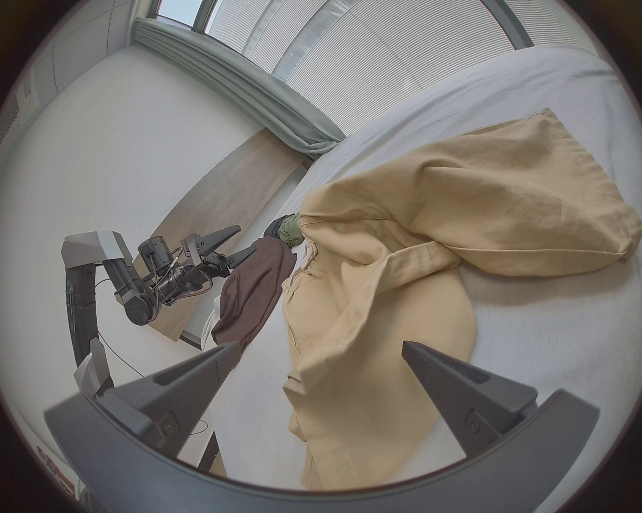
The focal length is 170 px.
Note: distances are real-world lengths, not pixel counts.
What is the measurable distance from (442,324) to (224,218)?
1014 mm

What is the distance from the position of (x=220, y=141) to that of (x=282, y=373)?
133.2cm

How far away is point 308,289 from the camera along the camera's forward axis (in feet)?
0.89

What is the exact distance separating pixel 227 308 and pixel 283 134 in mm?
1194

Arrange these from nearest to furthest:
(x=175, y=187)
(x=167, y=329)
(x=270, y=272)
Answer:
(x=270, y=272) → (x=167, y=329) → (x=175, y=187)

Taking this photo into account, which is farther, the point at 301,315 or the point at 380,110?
the point at 380,110

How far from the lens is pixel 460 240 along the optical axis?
0.342 ft

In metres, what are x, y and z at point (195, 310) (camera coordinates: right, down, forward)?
(-0.629, 0.271, 0.733)

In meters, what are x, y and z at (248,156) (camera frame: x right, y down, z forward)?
(-0.468, -0.654, 0.987)

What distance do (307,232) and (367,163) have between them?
0.32 meters

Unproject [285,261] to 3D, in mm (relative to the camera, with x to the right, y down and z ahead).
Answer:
(-84, 12, 407)

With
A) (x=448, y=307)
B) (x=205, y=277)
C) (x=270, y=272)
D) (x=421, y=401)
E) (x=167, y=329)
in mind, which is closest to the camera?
(x=421, y=401)

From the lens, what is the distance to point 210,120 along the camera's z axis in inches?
35.21

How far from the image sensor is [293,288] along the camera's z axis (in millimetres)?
302

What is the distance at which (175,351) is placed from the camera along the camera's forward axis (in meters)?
0.64

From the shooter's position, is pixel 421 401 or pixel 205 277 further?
pixel 205 277

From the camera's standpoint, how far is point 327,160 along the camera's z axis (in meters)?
0.92

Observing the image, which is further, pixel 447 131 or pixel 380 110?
pixel 380 110

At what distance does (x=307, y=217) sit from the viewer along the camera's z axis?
0.716 feet

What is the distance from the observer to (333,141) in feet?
3.56

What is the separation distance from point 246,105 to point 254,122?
0.535 feet

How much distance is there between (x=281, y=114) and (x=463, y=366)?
138.8 centimetres

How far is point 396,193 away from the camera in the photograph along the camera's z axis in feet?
0.45
